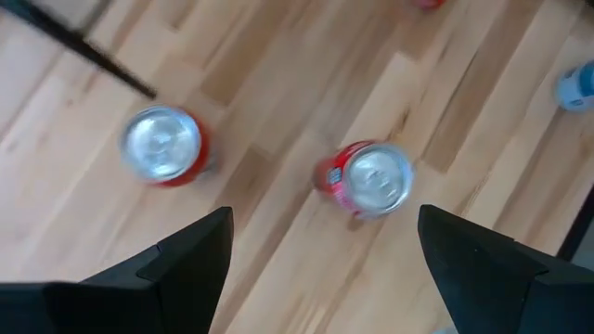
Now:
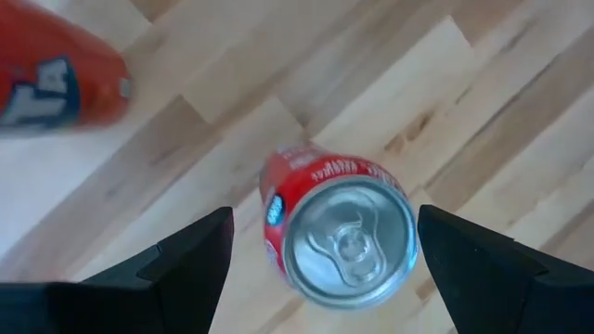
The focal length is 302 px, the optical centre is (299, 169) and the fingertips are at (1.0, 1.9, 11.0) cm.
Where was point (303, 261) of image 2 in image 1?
[357, 197]
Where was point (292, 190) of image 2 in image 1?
[341, 163]
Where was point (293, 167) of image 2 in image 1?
[335, 156]
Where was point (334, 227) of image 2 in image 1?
[367, 177]
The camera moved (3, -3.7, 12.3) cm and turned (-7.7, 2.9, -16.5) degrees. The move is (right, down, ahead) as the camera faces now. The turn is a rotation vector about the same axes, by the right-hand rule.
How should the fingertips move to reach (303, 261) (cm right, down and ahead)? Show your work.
In image 1: (357, 197)
Lens distortion: small
With the camera's turn undone = (357, 197) rotated by (7.7, -2.9, 16.5) degrees = (337, 170)
Disparity in y = 170 − 261 = -91 px
Pixels from centre = 170 − 169 = 1 px
Depth = (focal length × move down − pixels from centre × move ahead) / disparity = (302 × (-3.7) − 1 × 12.3) / (-91) = (-1117.4 − 12.3) / (-91) = -1129.7 / (-91) = 12.4 cm
Right of the camera = (x − centre x) × depth / focal length = (303 − 299) × 12.4 / 302 = 0.2 cm
Down from the camera = (y − centre y) × depth / focal length = (261 − 169) × 12.4 / 302 = 3.8 cm
Offset = (right, down, depth) − fingertips = (0.2, 3.8, 12.4) − (1.0, 1.9, 11.0) = (-0.8, 1.9, 1.4) cm
Between the fingers? no
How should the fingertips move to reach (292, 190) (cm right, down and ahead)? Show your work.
In image 1: (341, 163)
Lens distortion: small
With the camera's turn undone = (341, 163) rotated by (7.7, -2.9, 16.5) degrees = (332, 133)
Disparity in y = 133 − 190 = -57 px
Pixels from centre = 133 − 169 = -36 px
Depth = (focal length × move down − pixels from centre × move ahead) / disparity = (302 × (-3.7) − (-36) × 12.3) / (-57) = (-1117.4 − (-442.8)) / (-57) = -674.6 / (-57) = 11.8 cm
Right of the camera = (x − centre x) × depth / focal length = (292 − 299) × 11.8 / 302 = -0.3 cm
Down from the camera = (y − centre y) × depth / focal length = (190 − 169) × 11.8 / 302 = 0.8 cm
Offset = (right, down, depth) − fingertips = (-0.3, 0.8, 11.8) − (1.0, 1.9, 11.0) = (-1.3, -1.1, 0.8) cm
Between the fingers? maybe
